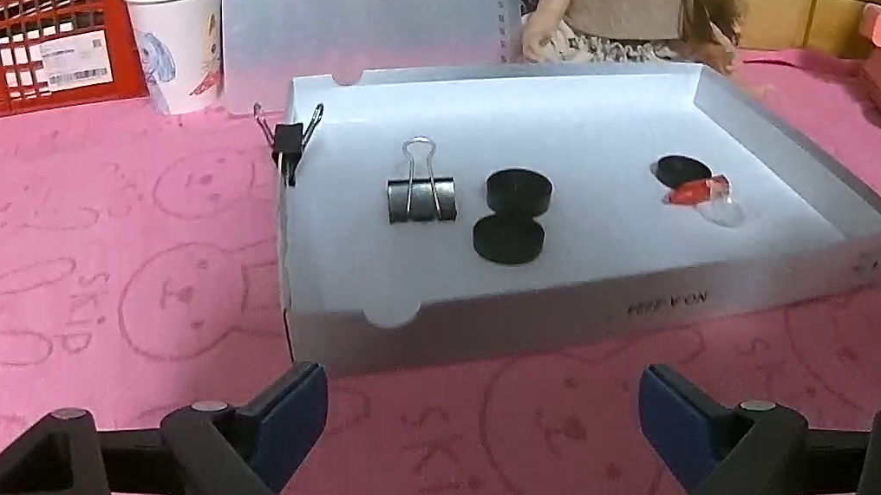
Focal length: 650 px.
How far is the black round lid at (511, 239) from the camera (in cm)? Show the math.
Physical size: about 3.4 cm
Opposite edges: (473, 239), (543, 239)
Size in pixels = 543 - 473 = 70 px
Depth = focal length * physical size / size in pixels = 650 * 3.4 / 70 = 31.6 cm
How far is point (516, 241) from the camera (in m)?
0.307
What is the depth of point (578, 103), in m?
0.449
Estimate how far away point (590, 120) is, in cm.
43.1
